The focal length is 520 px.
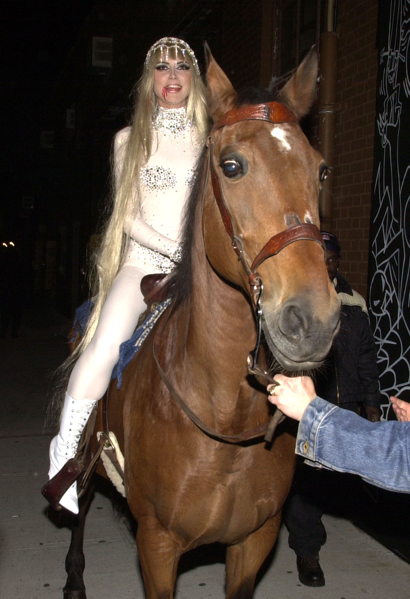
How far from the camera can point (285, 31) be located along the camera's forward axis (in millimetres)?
7133

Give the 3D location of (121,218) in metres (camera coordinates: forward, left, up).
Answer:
(2.99, 0.48, 0.47)

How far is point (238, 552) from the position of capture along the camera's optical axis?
262cm

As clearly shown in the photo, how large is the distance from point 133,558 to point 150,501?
1.93 meters

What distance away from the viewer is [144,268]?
310 cm

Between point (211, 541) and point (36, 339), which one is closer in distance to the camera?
point (211, 541)

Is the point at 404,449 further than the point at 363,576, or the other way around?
the point at 363,576

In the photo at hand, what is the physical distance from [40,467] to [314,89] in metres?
4.90

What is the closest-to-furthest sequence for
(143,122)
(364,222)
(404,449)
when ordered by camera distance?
(404,449) < (143,122) < (364,222)

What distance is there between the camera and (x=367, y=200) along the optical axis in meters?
4.87

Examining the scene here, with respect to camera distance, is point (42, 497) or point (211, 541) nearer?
point (211, 541)

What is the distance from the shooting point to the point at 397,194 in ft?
13.8

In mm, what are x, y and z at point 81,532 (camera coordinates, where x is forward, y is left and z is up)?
(3783, 905, -1704)

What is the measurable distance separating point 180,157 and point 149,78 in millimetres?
530

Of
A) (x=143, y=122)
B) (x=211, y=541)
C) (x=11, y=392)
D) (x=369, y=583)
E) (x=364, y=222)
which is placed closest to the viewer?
(x=211, y=541)

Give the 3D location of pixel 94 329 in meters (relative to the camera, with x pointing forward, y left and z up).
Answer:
(3.22, 0.69, -0.19)

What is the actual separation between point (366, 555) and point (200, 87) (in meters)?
3.79

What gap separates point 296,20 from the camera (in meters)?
6.77

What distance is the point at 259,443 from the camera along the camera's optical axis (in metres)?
2.39

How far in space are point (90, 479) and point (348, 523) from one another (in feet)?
8.66

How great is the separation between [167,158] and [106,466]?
6.26 feet

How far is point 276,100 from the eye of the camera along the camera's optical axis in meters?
2.05

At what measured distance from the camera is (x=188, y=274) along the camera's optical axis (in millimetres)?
2467
